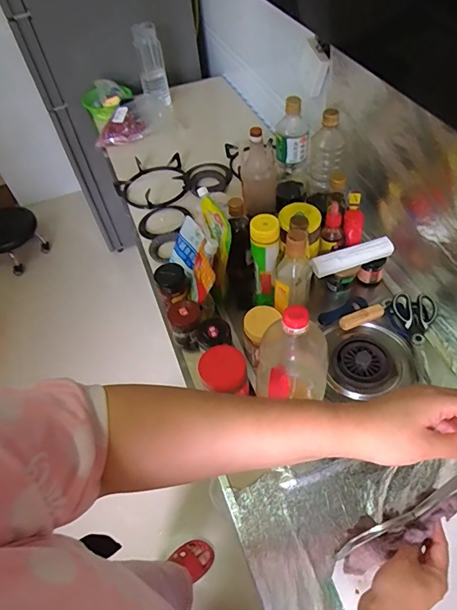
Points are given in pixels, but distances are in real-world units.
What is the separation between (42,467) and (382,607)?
351 millimetres

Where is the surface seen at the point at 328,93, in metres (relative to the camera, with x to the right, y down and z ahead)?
(0.233, -0.486, 0.963)

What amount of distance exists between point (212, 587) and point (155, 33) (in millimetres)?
1705

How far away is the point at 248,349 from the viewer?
2.546ft

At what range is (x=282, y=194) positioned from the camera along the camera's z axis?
1107 millimetres

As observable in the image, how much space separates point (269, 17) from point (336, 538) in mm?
1625

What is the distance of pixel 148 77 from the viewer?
54.14 inches

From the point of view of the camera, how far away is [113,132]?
1327 mm

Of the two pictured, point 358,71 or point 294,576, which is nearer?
point 294,576

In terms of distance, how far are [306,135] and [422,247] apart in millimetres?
356

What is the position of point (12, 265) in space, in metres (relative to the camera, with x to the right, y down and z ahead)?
(-1.061, -0.188, 2.068)

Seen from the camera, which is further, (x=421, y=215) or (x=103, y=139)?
(x=103, y=139)

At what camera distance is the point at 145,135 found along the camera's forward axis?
4.429ft

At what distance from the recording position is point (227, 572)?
3.824ft

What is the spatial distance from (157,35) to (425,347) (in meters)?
1.246

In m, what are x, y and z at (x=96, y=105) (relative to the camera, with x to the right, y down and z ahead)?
(-0.428, -0.647, 1.390)

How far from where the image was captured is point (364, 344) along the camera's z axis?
781 mm

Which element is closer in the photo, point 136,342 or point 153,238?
point 153,238

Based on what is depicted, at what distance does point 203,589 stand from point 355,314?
3.076 feet

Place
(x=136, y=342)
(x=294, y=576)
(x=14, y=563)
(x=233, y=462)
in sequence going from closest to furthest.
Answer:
(x=14, y=563), (x=233, y=462), (x=294, y=576), (x=136, y=342)

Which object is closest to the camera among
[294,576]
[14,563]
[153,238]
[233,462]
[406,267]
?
[14,563]

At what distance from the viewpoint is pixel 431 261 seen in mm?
881

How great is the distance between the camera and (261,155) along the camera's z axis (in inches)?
37.38
